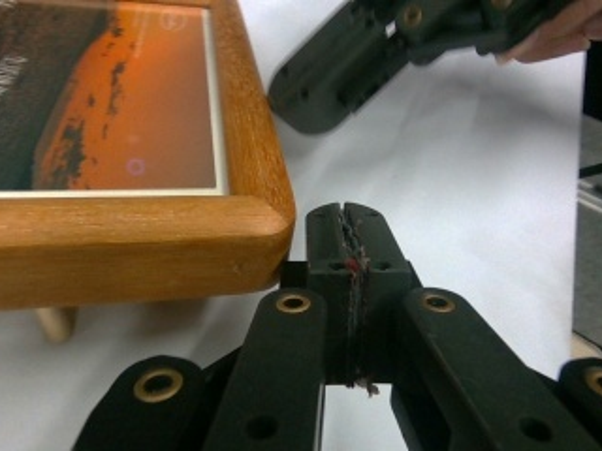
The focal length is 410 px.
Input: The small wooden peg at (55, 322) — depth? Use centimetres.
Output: 12.0 centimetres
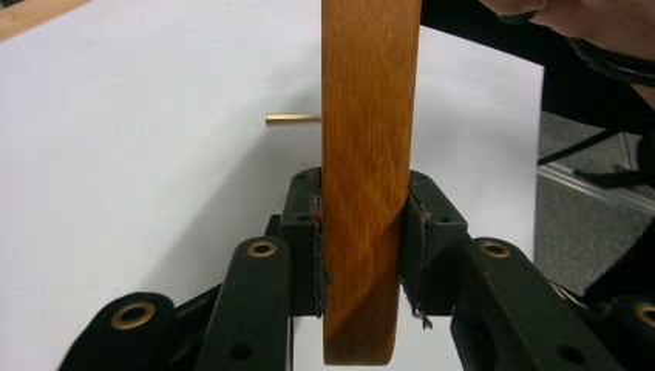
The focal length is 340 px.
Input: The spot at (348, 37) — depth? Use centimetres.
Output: 8.0 centimetres
